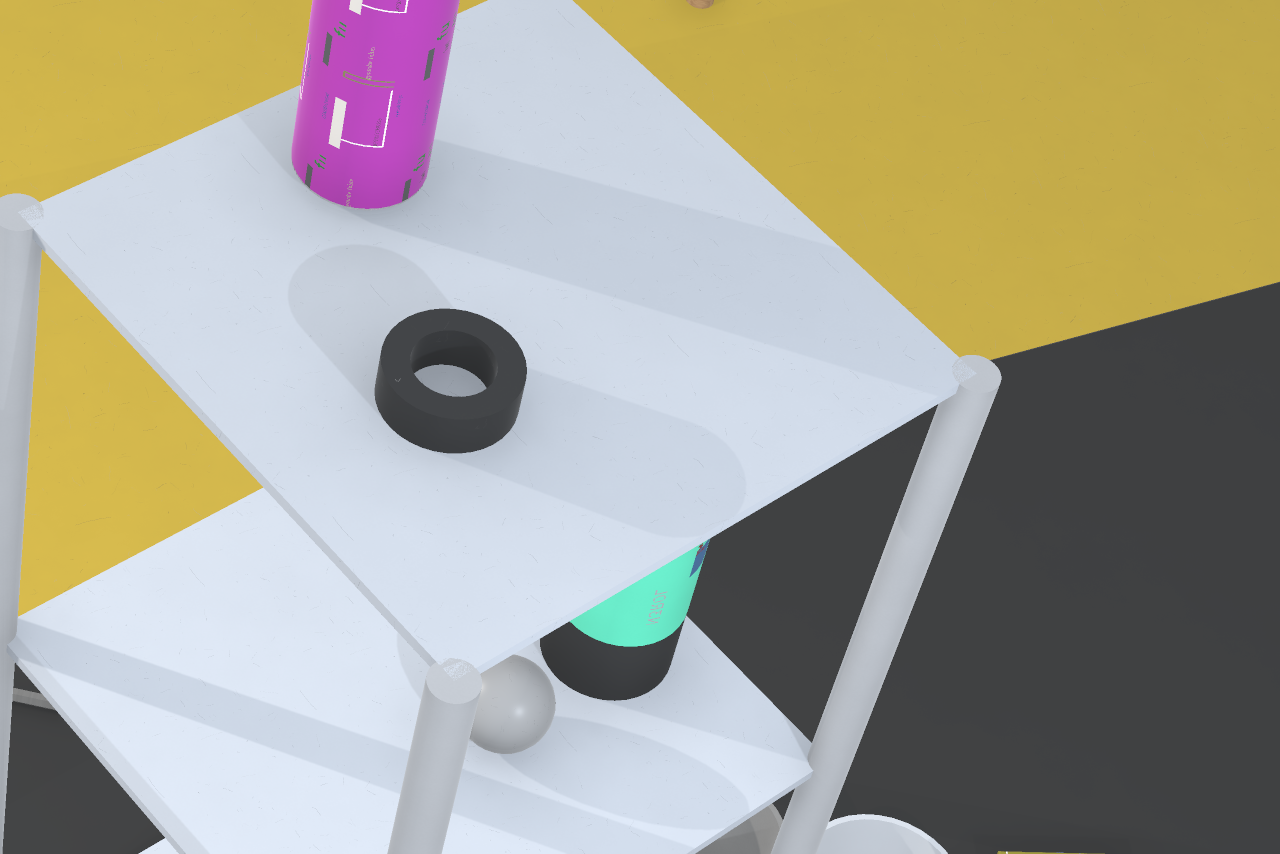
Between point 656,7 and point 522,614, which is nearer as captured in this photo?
point 522,614

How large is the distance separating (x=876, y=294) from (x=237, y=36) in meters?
1.890

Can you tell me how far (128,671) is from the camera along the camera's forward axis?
56.99 inches

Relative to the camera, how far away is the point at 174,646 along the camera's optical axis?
146.0 cm

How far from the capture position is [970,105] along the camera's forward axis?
3233 millimetres

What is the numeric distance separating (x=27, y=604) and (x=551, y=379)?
4.866ft

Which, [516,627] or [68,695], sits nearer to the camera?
[516,627]

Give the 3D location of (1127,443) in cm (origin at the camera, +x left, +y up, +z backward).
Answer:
(-29.0, -1.0, -200.7)

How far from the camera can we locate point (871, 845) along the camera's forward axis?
168.7 cm

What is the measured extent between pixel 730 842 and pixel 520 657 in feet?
1.007

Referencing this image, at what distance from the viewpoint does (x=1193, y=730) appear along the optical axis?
1874mm

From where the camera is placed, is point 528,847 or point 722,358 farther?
point 528,847

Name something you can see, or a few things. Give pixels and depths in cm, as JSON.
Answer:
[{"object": "ball", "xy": [513, 706], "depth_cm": 142.4}]

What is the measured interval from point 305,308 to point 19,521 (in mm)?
205

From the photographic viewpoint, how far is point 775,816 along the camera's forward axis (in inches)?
66.00

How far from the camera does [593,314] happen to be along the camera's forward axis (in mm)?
1275

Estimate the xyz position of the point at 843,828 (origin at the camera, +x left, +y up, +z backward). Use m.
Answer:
(-0.101, -0.199, -1.671)

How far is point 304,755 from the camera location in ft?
4.710
